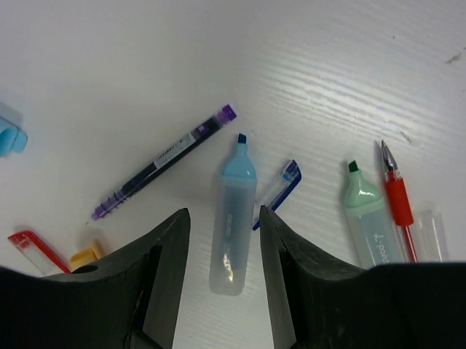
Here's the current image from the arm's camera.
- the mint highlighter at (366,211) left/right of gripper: Right.
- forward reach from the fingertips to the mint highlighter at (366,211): 1.3 cm.
